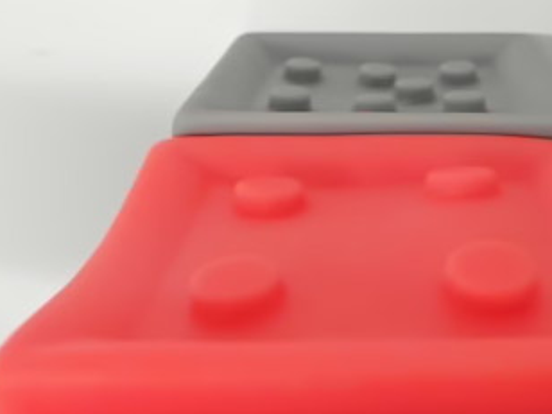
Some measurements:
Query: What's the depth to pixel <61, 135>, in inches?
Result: 6.9 inches
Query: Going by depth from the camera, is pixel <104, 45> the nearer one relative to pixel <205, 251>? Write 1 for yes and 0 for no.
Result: 0
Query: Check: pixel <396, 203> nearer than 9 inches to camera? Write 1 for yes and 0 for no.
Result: 1
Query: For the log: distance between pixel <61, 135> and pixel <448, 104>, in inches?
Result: 3.2 inches
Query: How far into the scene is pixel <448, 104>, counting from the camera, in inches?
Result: 4.9 inches
